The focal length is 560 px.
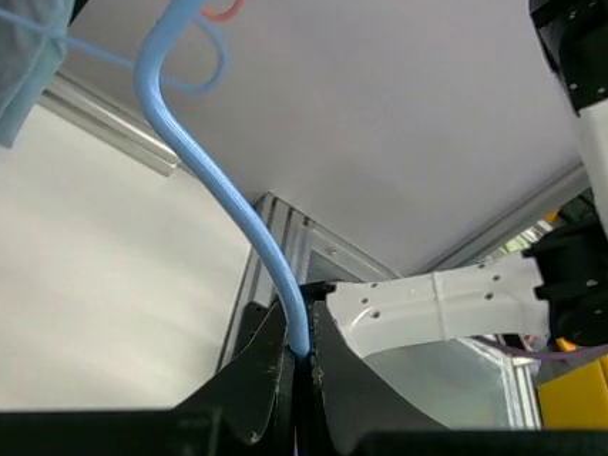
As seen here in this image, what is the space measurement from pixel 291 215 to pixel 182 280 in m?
0.249

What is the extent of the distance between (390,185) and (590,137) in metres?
0.462

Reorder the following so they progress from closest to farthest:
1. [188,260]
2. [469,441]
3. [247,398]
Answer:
[469,441], [247,398], [188,260]

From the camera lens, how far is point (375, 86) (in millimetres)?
710

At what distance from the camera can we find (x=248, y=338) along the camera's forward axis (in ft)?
2.086

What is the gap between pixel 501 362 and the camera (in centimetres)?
98.4

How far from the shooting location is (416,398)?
79.0 cm

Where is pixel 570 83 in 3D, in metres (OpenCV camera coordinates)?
(0.151, -0.082, 0.317)

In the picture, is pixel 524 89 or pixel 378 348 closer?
pixel 378 348

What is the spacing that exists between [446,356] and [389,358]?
0.145m

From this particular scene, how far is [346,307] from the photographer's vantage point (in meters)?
0.515

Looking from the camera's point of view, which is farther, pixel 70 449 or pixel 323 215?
pixel 323 215

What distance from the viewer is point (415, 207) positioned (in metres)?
0.834

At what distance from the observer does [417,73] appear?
2.271ft

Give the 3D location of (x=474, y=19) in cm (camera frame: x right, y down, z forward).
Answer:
(19.4, -23.7, 63.9)

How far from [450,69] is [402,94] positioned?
0.217 feet

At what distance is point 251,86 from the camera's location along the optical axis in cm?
72.8
